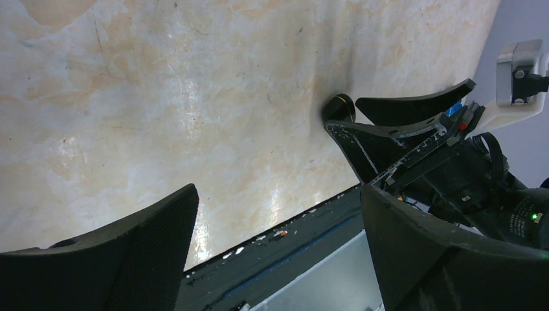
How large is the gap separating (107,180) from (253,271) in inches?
8.84

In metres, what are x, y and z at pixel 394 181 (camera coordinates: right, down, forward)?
(0.111, 0.024, 0.267)

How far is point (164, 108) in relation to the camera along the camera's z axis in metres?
0.212

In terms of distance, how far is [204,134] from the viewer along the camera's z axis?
0.243m

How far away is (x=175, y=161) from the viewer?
234mm

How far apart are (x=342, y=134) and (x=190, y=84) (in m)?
0.158

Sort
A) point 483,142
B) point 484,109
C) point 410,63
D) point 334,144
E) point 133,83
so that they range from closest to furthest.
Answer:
point 133,83
point 484,109
point 483,142
point 334,144
point 410,63

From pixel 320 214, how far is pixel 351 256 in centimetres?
18.9

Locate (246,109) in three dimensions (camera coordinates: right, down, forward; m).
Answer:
(-0.030, -0.043, 0.263)

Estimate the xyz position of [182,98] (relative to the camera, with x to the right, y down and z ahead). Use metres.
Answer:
(-0.076, -0.044, 0.218)

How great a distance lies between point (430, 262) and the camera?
79mm

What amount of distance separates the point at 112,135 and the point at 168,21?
88mm

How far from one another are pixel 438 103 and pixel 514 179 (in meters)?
0.097

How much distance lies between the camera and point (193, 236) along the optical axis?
0.277 m

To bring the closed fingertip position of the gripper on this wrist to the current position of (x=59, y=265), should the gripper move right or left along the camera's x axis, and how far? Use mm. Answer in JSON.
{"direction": "left", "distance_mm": 44}

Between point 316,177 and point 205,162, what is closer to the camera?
point 205,162

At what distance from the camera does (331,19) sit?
291 millimetres

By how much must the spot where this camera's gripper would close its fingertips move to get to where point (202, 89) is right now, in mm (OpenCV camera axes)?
(-62, -73, 78)

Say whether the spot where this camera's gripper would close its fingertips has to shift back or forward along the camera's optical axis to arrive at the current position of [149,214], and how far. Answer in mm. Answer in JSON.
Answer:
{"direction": "back", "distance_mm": 49}

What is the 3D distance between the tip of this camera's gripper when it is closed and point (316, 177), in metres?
0.238

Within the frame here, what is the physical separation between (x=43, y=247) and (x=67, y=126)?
3.49 inches

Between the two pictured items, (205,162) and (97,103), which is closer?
(97,103)

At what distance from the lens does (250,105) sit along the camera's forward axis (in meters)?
0.264

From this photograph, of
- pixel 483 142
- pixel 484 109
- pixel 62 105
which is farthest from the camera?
pixel 483 142

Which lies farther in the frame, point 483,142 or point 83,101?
point 483,142

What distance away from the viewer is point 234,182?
286 mm

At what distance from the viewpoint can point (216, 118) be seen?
24.5 centimetres
